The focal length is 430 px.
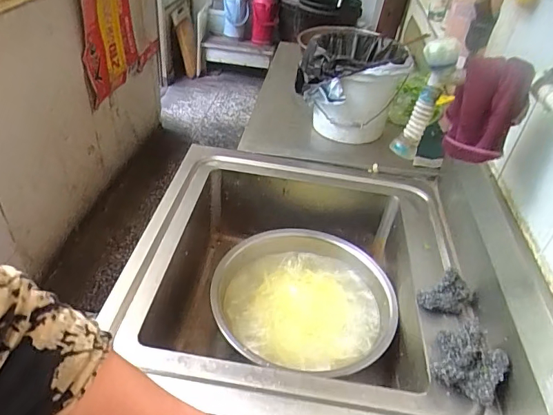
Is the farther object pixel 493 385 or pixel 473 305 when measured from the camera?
pixel 473 305

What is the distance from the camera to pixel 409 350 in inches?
28.96

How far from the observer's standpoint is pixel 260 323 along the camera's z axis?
81.5 centimetres

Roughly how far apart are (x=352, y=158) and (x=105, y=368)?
31.06 inches

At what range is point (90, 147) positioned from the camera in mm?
1739

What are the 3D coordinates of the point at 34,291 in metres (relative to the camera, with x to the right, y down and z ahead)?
(-0.185, 0.064, 0.330)

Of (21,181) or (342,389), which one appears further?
(21,181)

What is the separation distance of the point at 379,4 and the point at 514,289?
195.7cm

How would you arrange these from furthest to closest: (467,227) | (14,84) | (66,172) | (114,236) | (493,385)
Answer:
1. (114,236)
2. (66,172)
3. (14,84)
4. (467,227)
5. (493,385)

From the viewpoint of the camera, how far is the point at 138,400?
34.4cm

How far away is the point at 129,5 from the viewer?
5.994 ft

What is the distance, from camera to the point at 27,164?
1465 mm

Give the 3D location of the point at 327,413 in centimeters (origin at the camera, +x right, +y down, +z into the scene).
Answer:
(6.4, 25.8, 54.0)

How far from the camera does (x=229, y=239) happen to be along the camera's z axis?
1039mm

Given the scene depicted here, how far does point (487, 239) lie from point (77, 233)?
1476mm

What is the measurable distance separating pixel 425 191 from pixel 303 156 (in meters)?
0.284

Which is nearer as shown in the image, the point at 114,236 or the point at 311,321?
the point at 311,321

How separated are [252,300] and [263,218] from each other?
0.221m

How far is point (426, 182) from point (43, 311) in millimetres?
845

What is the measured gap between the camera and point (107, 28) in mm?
1741

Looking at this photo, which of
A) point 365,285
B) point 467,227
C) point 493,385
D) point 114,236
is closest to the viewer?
point 493,385

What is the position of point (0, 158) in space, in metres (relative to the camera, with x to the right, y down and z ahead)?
(-0.908, -0.160, 1.419)

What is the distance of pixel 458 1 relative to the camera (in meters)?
1.225
